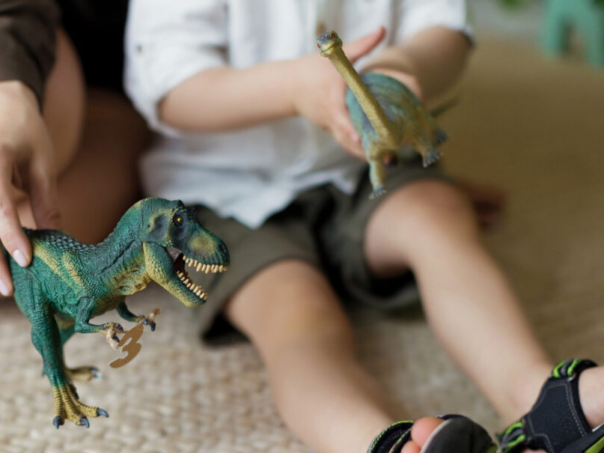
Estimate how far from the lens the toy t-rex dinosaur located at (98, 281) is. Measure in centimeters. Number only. 72.8
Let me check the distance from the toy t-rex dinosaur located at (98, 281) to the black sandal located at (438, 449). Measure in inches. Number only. 9.8
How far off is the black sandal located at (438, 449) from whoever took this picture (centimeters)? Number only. 73.4
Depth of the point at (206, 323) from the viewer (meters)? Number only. 1.037
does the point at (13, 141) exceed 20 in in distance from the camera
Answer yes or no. Yes.
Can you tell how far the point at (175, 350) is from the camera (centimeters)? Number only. 104.2
